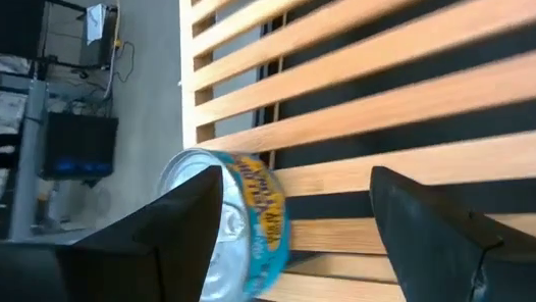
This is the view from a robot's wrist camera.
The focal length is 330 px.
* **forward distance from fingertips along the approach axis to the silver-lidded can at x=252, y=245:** 2.7 centimetres.
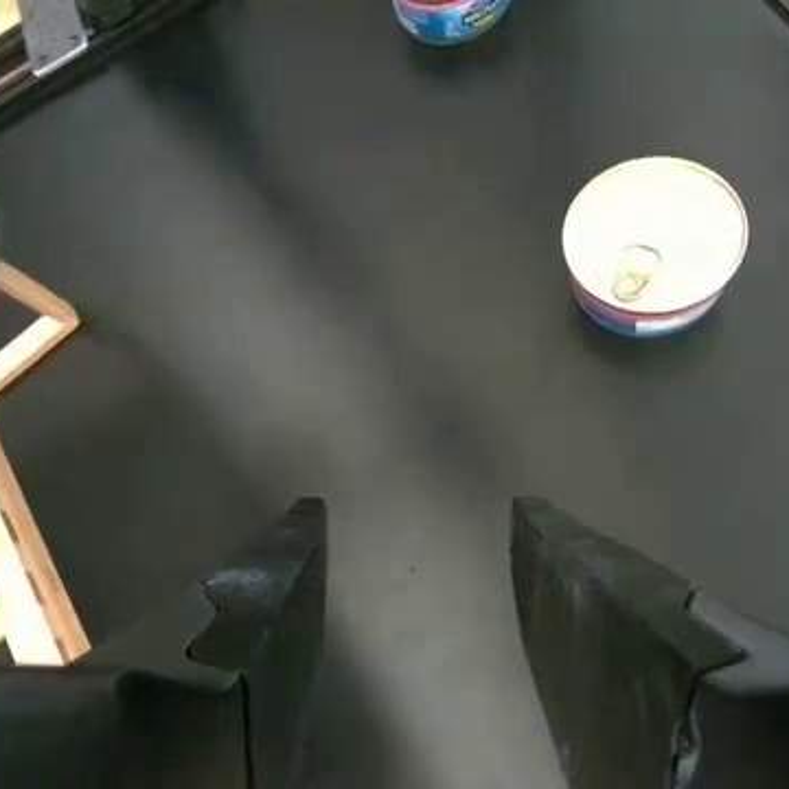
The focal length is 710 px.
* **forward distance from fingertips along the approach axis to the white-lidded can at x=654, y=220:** 26.0 centimetres.
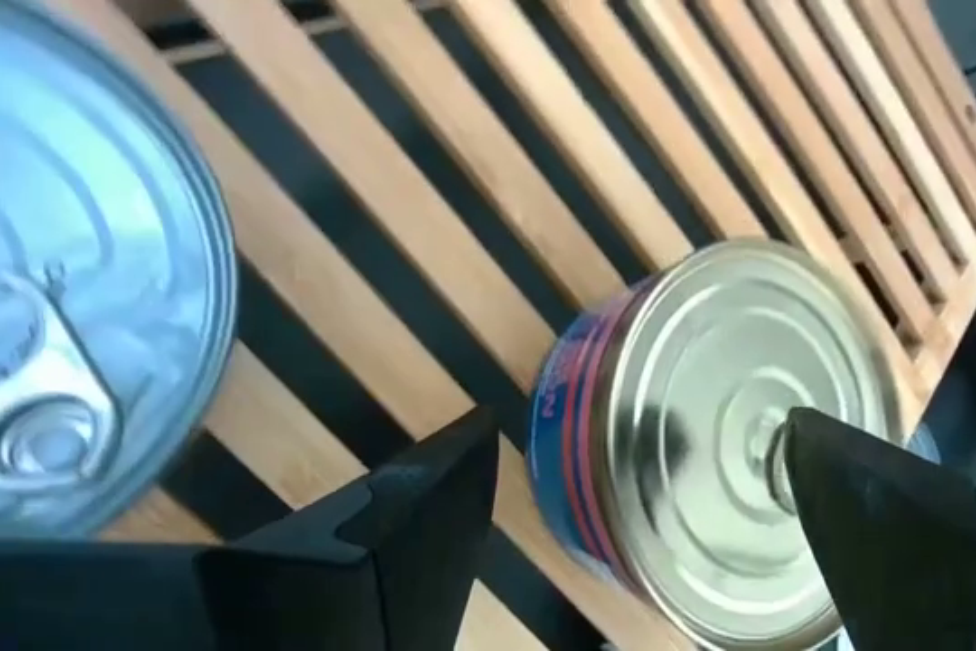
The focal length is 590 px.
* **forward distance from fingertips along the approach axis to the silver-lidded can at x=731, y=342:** 1.6 centimetres.
